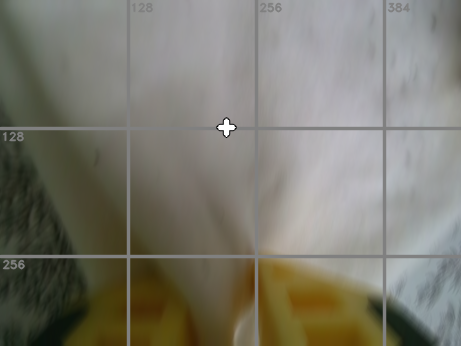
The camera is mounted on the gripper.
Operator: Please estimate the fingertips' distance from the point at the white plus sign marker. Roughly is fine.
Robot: The gap from the gripper tips to the point at the white plus sign marker is around 4 centimetres.
